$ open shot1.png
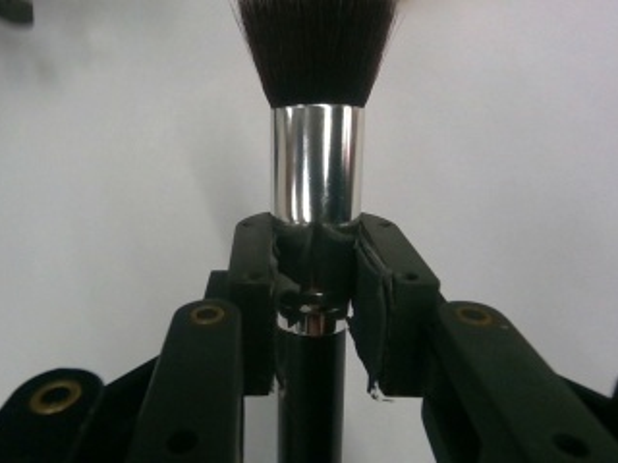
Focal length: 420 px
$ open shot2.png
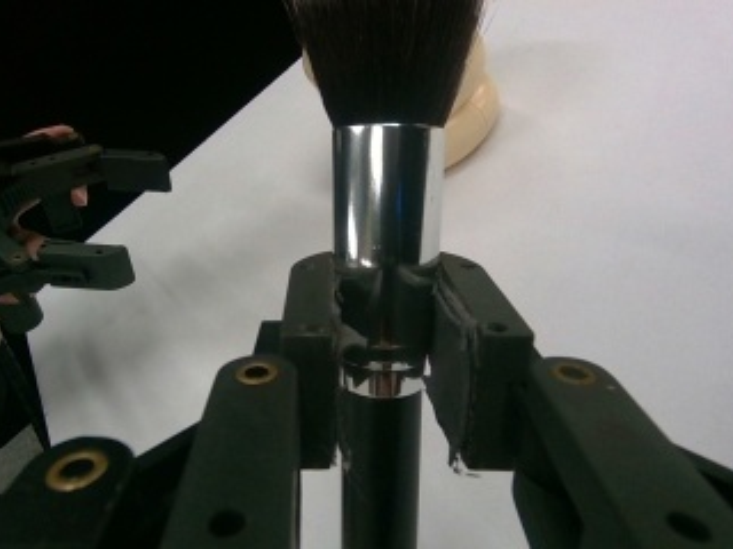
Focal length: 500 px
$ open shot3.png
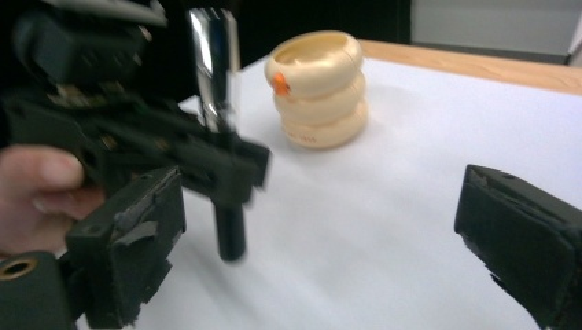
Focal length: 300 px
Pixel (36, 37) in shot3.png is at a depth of 14.8cm.
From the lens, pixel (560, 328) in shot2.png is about 22.1cm away.
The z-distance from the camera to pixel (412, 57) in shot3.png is 49.3cm.
